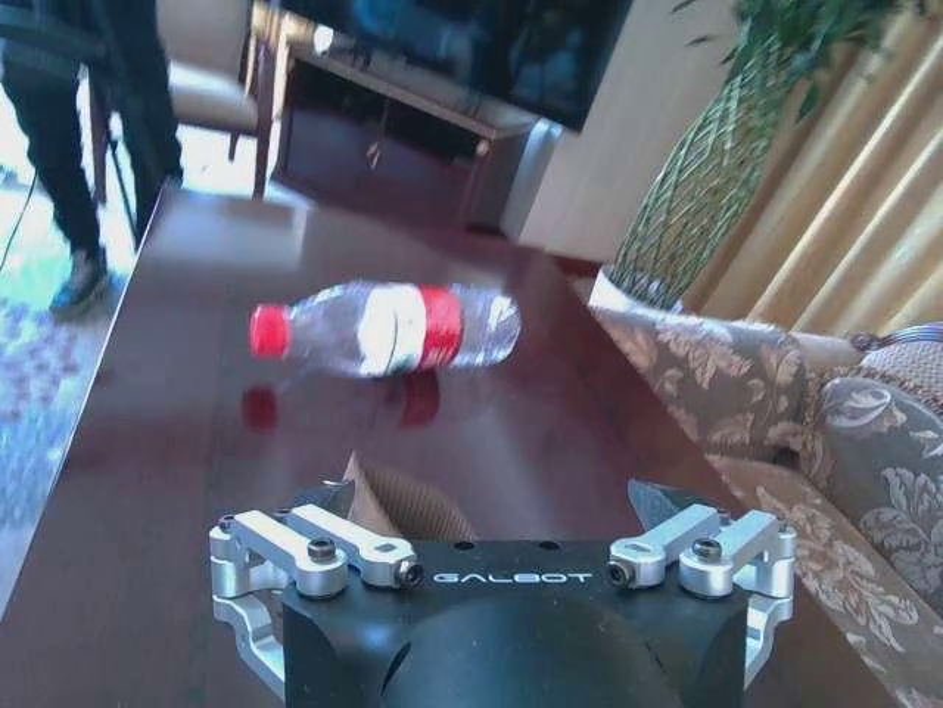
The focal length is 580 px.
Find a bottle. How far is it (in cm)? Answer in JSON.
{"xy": [361, 328], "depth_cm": 39.4}
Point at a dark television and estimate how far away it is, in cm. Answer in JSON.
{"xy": [535, 55], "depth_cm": 214.7}
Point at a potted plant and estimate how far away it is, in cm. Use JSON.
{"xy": [702, 191], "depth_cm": 184.4}
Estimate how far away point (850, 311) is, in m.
2.059
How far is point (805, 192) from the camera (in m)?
2.227
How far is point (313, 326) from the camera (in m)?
0.383
